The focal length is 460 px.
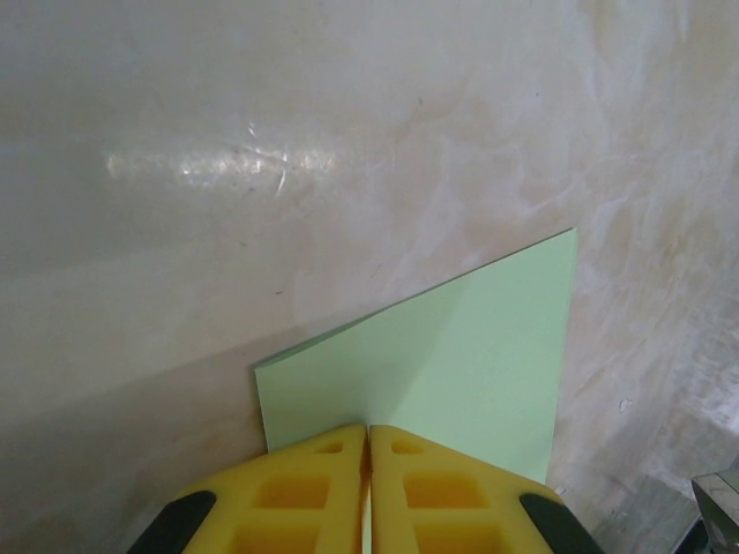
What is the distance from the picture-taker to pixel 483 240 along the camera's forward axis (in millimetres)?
101

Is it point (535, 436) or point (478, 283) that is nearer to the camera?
point (478, 283)

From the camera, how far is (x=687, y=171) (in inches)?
6.62

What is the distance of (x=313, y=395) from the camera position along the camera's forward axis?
82 millimetres

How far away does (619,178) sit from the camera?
5.28 inches

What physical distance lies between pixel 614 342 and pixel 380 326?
122 millimetres

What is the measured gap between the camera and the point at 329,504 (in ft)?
0.202

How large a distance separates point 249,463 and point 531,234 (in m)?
0.083

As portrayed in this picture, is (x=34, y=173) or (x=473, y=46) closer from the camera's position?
(x=34, y=173)

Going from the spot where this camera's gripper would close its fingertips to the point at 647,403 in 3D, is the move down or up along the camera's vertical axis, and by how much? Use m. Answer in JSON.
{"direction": "down", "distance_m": 0.025}

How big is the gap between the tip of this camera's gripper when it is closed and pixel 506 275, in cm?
5.2

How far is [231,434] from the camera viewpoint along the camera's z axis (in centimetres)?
7.3

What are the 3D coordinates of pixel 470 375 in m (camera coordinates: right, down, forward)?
(0.027, 0.023, 0.112)

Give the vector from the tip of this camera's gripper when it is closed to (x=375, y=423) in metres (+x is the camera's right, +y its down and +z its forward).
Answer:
(0.002, -0.005, 0.001)

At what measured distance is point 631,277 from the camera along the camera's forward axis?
0.528ft

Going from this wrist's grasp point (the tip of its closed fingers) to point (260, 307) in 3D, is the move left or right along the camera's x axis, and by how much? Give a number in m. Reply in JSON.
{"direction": "left", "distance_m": 0.017}

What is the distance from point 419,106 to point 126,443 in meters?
0.070

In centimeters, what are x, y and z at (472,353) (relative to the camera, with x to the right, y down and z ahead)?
(2.7, 1.8, 11.0)

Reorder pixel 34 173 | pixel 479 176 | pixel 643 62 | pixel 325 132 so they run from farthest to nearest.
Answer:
pixel 643 62 → pixel 479 176 → pixel 325 132 → pixel 34 173

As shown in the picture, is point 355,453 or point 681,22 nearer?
point 355,453

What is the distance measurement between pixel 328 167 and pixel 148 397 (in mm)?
43

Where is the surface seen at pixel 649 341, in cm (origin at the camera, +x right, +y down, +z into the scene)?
(12.4, 2.6, 19.4)

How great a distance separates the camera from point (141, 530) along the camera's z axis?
68mm

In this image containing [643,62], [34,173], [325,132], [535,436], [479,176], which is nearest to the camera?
[34,173]

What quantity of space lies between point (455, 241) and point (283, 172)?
0.140ft

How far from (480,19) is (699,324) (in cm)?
23.2

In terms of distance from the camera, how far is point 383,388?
93mm
